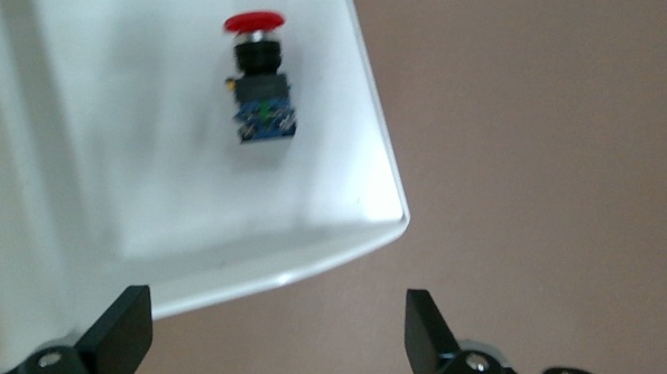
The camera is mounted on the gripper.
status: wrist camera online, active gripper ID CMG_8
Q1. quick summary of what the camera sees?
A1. A red mushroom-head push button with a black and blue body sits in a white tray on a plain brown surface, with two black gripper fingers at the bottom edge.

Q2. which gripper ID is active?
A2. CMG_8

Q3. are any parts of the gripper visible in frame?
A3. Yes, two black gripper fingers show at the bottom edge.

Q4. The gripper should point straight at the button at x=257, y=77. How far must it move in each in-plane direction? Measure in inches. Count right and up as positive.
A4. -0.9, +3.4

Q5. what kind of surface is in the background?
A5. It's a plain brown surface.

